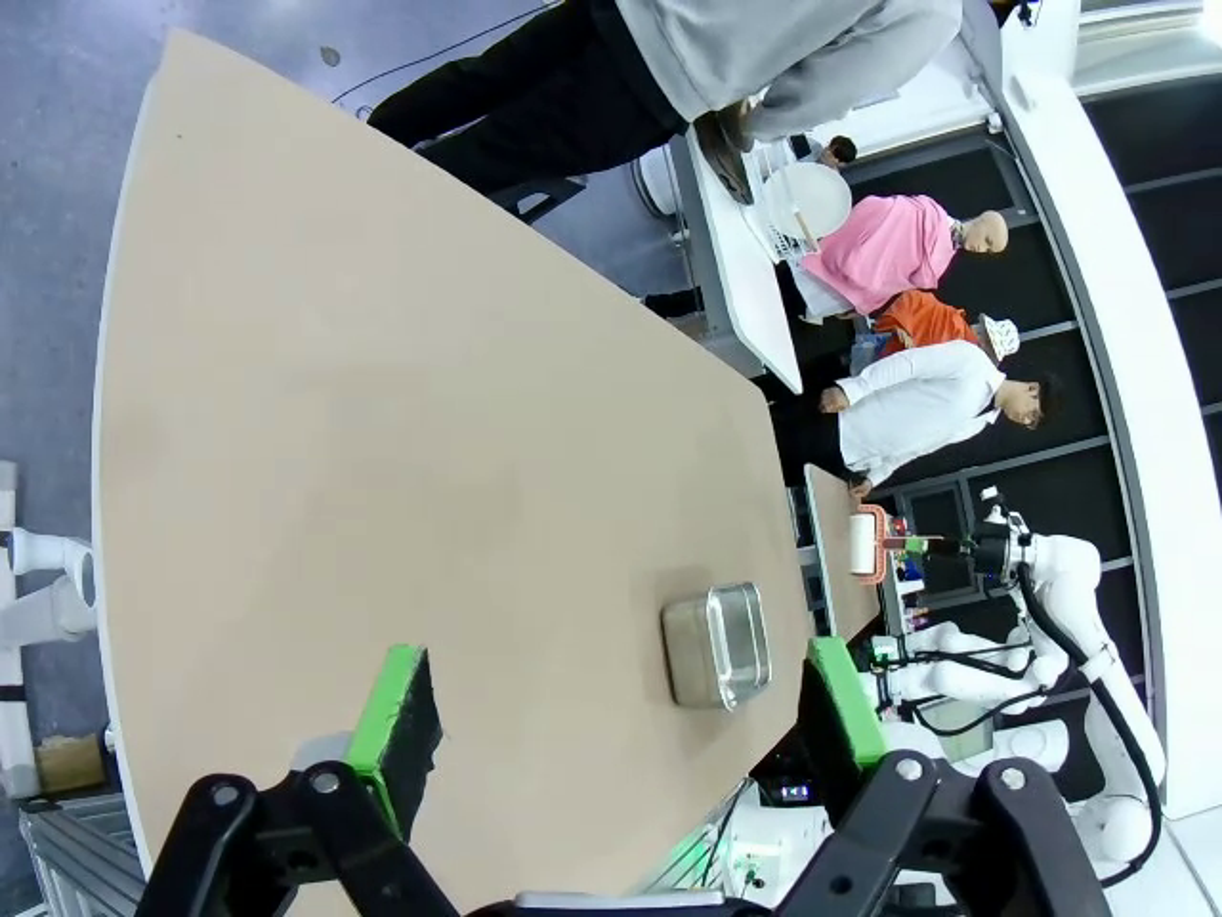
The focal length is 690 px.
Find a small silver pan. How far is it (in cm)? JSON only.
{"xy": [716, 648], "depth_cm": 64.2}
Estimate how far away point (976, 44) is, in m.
3.575
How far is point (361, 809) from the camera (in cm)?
9.0
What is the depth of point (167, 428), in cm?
27.0
